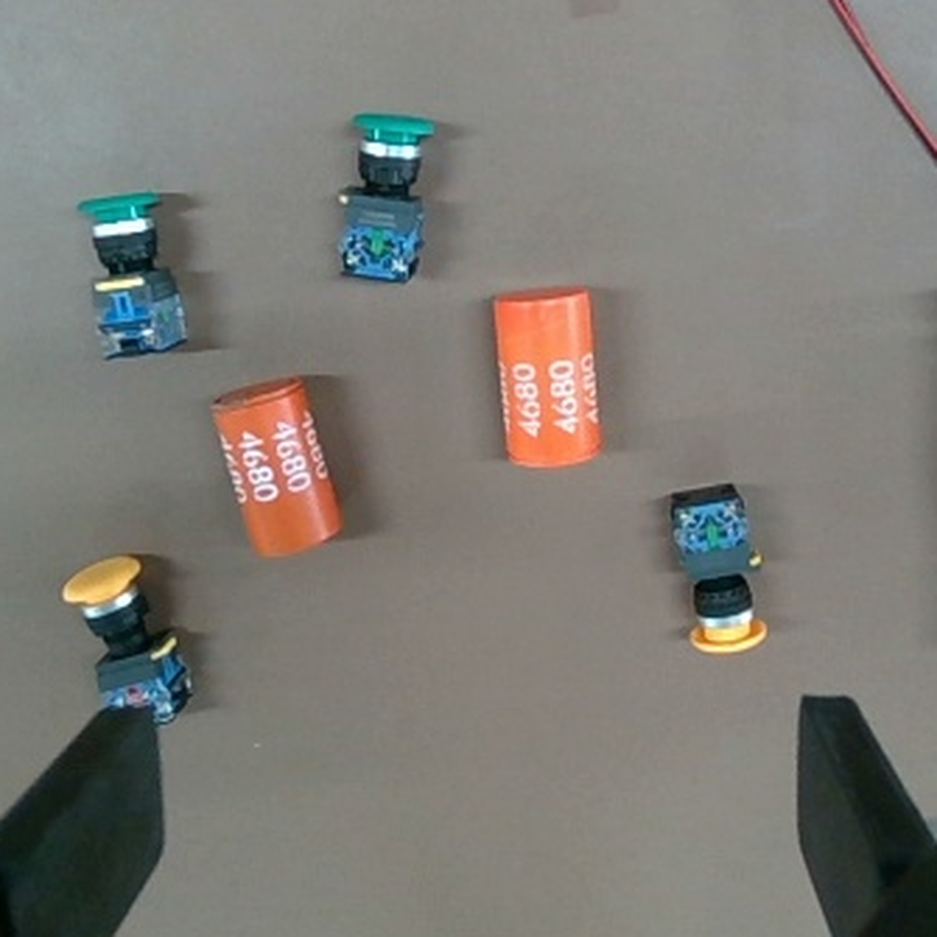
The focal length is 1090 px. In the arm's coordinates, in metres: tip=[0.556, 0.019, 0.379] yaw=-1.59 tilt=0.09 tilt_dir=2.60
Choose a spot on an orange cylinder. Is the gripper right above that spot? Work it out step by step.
Orange cylinder: pixel (281, 485)
Where the gripper would land: (565, 327)
Offset right in the image ≈ -0.138 m
Offset up in the image ≈ -0.076 m
Image right, in the arm's axes = (cos(yaw), sin(yaw)) = (cos(-1.59), sin(-1.59)) = (-0.019, -1.000)
Image up, in the arm's axes = (-sin(yaw), cos(yaw)) = (1.000, -0.019)
Move = offset right × image right + offset up × image up = -0.138 × (-0.019, -1.000) + (-0.076) × (1.000, -0.019) = (-0.073, 0.139) m
Target = tip + move = (0.556, 0.019) + (-0.073, 0.139) = (0.483, 0.158) m
Distance to move = √((-0.073)² + 0.139²) = 0.157 m
Lined up (within 0.02 m)? 0.157 ≥ 0.02, so no
